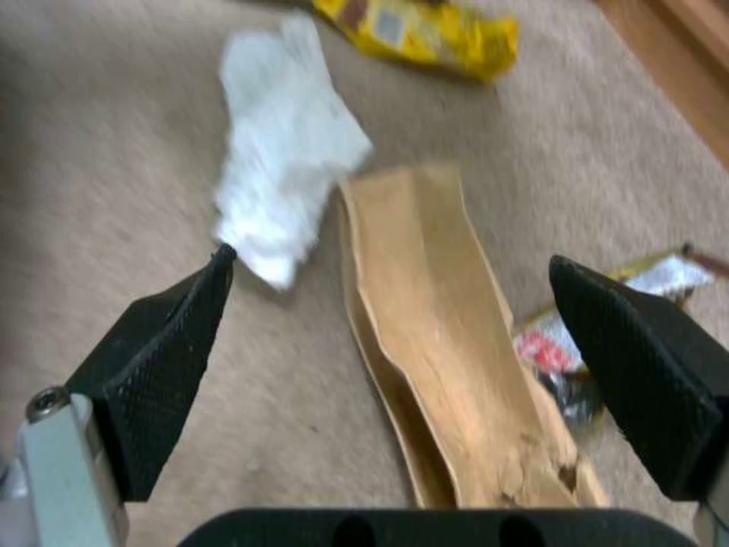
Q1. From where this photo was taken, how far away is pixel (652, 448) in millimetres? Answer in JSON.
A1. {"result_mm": 81}

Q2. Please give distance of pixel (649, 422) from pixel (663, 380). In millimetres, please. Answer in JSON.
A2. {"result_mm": 9}

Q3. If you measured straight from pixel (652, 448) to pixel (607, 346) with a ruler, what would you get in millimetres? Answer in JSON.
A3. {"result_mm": 22}

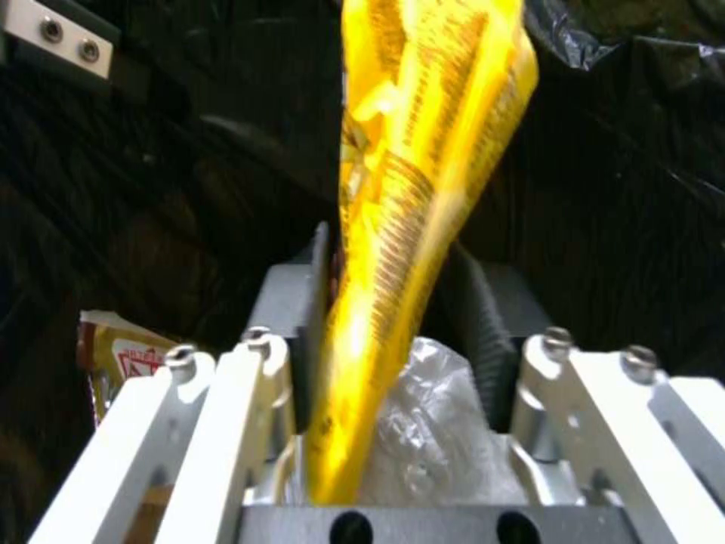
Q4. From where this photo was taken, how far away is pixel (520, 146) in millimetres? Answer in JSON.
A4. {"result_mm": 208}

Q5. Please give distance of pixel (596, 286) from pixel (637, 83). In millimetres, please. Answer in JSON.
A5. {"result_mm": 107}

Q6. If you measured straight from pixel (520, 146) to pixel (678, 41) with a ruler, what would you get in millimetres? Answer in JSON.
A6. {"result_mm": 84}

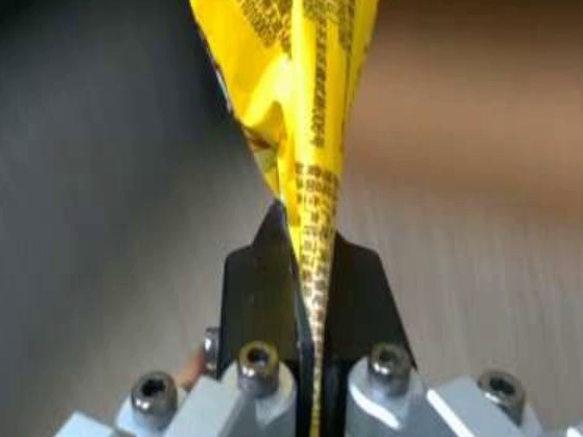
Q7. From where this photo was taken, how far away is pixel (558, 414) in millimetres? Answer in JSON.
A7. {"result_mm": 333}

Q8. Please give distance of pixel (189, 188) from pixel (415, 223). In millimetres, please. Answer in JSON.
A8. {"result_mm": 205}

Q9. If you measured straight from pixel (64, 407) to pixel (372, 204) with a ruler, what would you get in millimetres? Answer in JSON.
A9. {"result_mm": 276}

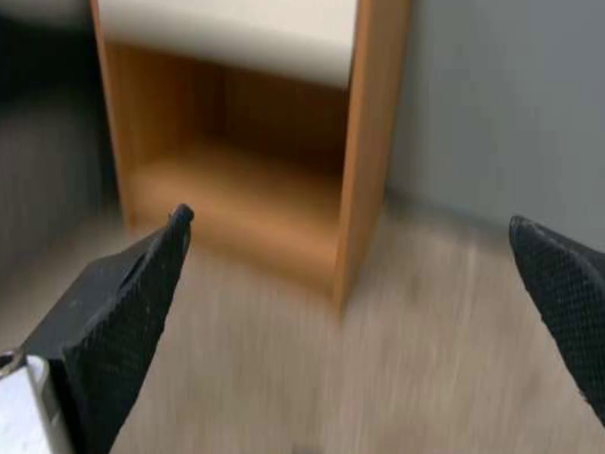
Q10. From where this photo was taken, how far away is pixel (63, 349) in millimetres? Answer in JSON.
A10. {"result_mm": 72}

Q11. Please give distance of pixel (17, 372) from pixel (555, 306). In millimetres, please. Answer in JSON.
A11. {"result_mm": 124}

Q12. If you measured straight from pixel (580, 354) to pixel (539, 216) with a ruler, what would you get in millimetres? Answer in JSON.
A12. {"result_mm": 604}

